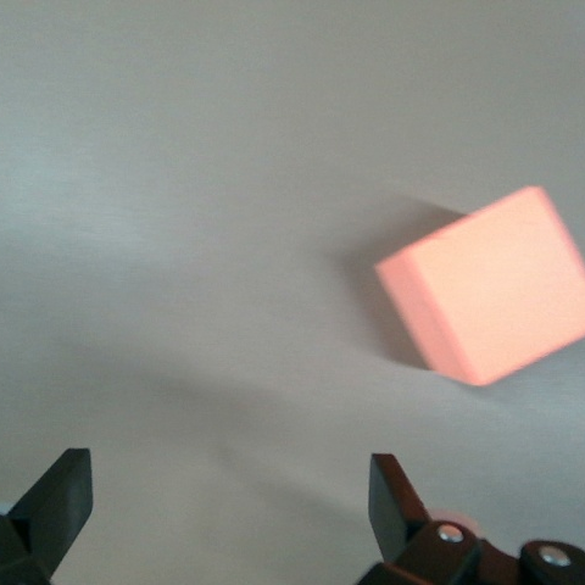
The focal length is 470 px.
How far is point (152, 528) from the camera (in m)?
0.246
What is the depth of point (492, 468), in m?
0.239
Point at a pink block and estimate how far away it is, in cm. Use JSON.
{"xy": [494, 291], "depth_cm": 18.2}
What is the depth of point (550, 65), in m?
0.251
